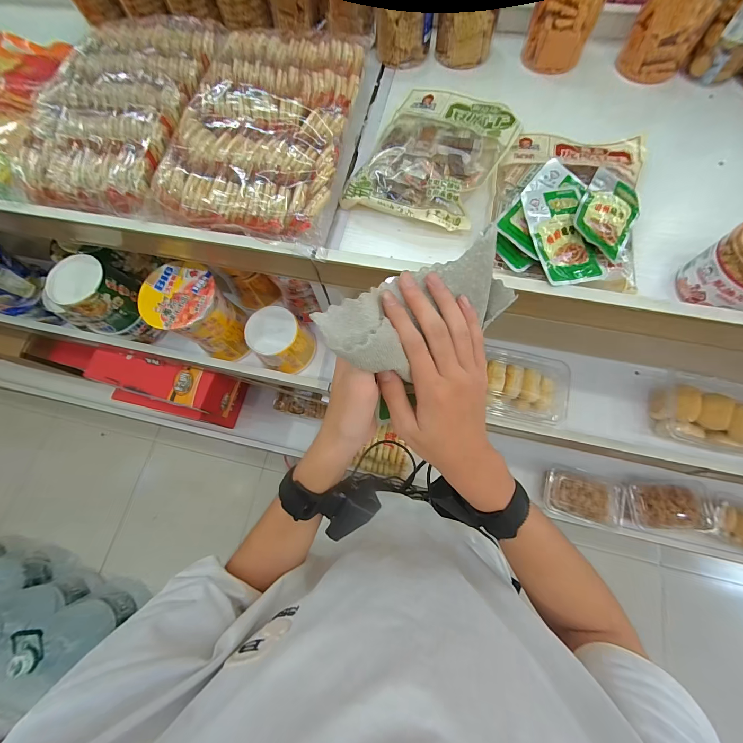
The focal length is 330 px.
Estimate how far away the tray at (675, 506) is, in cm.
93.0
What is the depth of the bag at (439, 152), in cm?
54.3
